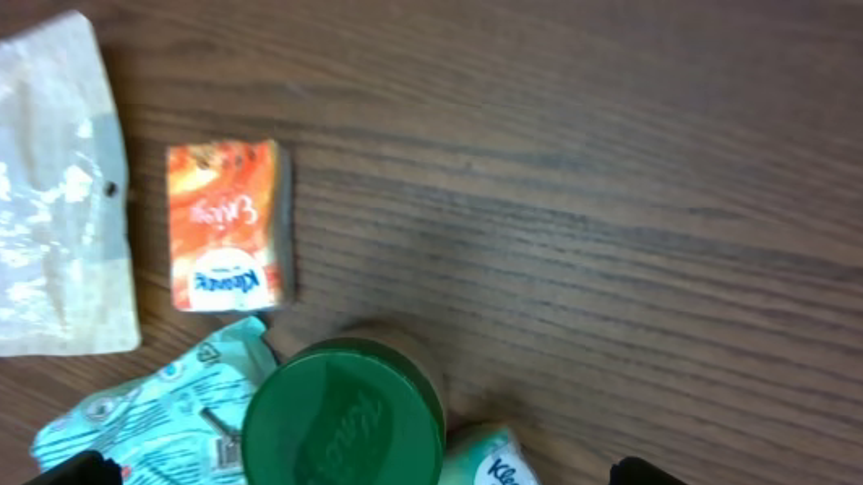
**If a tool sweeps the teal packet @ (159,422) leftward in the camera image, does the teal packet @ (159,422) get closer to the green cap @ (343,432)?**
no

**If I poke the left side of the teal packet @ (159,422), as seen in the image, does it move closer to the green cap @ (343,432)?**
yes

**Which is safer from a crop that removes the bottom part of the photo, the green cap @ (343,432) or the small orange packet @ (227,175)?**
the small orange packet

